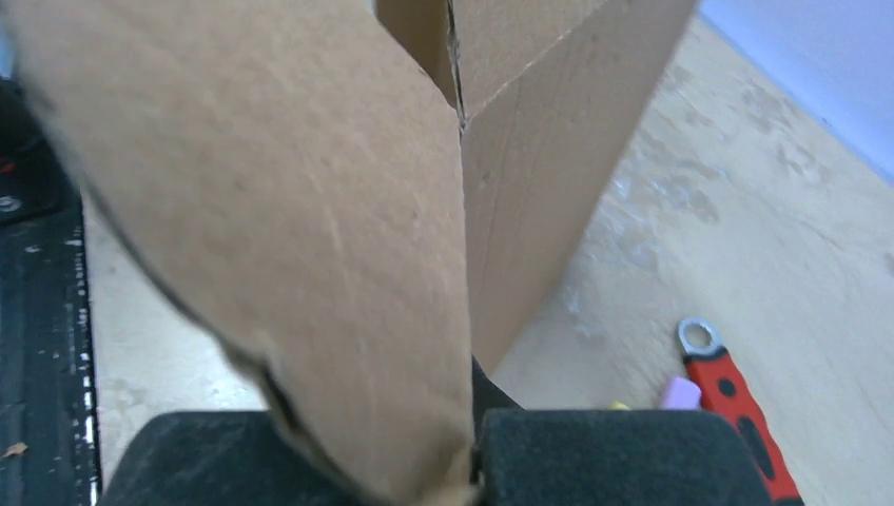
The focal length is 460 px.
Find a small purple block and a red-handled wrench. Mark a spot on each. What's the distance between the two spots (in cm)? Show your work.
Small purple block: at (681, 397), depth ~ 32.0 cm
Red-handled wrench: at (727, 400), depth ~ 32.0 cm
Gap in the image plane ~ 3.3 cm
Depth gap = 32.0 - 32.0 = 0.0 cm
Distance = sqrt(gap in the image plane**2 + depth gap**2) = sqrt(3.3**2 + 0.0**2) = 3.3 cm
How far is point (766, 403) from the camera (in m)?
0.333
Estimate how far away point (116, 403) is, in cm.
32.6
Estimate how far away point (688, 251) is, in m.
0.395
